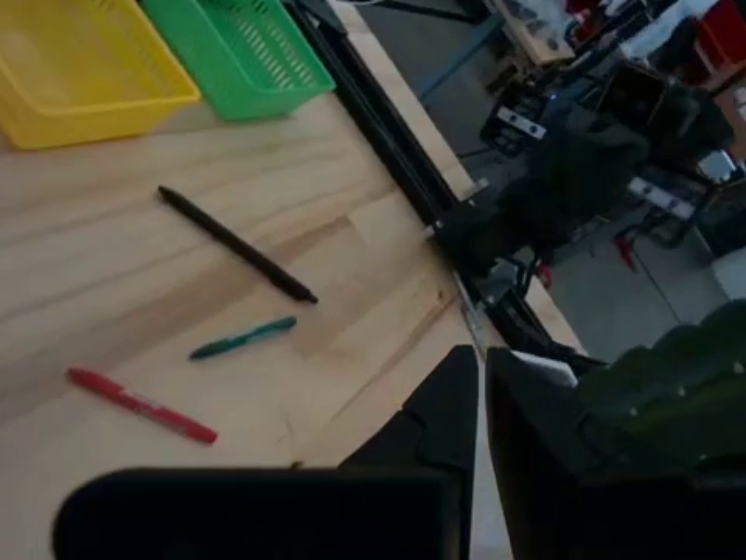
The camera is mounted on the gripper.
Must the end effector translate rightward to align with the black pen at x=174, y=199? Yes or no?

No

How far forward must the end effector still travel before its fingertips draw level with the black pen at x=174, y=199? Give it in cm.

27.0cm

